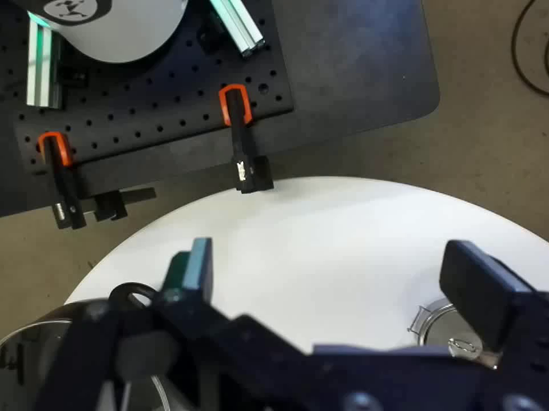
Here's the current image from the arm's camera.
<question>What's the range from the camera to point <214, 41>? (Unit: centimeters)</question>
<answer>Roughly 42.2 centimeters.</answer>
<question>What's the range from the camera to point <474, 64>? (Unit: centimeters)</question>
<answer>Roughly 122.8 centimeters.</answer>
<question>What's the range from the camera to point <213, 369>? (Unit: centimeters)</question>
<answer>Roughly 9.3 centimeters.</answer>
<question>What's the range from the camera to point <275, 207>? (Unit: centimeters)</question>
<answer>Roughly 54.9 centimeters.</answer>
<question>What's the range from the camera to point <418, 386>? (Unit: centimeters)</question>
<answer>Roughly 8.9 centimeters.</answer>
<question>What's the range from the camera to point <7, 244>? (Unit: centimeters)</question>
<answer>Roughly 144.1 centimeters.</answer>
